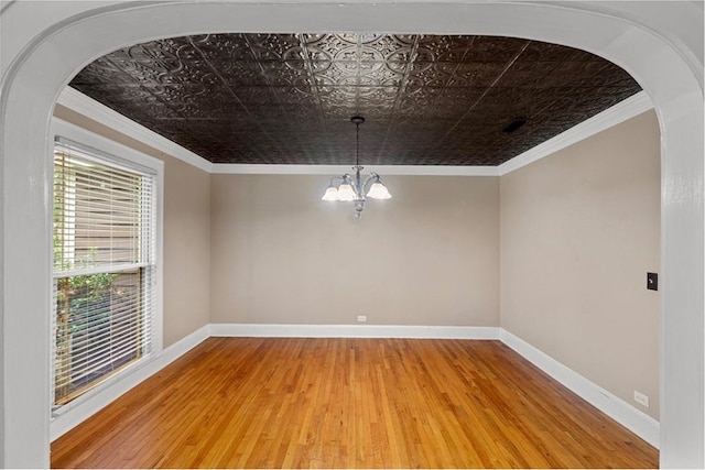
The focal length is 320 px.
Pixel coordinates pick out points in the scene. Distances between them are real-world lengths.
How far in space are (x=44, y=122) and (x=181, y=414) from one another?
261 centimetres

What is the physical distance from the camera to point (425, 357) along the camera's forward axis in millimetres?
4137

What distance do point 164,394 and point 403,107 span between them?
11.3 ft

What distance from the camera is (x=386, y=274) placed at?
494cm

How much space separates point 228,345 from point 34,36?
4245 mm

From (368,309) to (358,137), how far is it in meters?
2.64

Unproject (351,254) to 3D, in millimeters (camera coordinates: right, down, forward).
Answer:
(-8, 303, 4949)

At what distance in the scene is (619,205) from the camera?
107 inches

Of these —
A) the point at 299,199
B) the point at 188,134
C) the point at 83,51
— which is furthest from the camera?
the point at 299,199

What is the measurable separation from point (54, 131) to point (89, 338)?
1650 millimetres

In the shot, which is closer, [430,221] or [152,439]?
[152,439]

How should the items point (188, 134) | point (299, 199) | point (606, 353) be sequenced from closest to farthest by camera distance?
point (606, 353) → point (188, 134) → point (299, 199)

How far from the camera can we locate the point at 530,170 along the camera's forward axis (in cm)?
408

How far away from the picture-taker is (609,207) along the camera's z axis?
9.25 feet

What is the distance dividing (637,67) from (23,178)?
197 centimetres

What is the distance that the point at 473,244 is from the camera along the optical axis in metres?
4.91

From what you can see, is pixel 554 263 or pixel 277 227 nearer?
pixel 554 263

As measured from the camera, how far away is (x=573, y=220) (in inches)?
128

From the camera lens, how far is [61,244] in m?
2.42

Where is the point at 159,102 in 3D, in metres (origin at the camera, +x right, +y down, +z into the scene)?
(-1.56, -1.07, 2.62)

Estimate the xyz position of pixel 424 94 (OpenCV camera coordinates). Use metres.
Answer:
(0.53, -1.04, 2.40)

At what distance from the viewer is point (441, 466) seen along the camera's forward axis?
2.16 metres

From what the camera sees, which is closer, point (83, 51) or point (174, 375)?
point (83, 51)
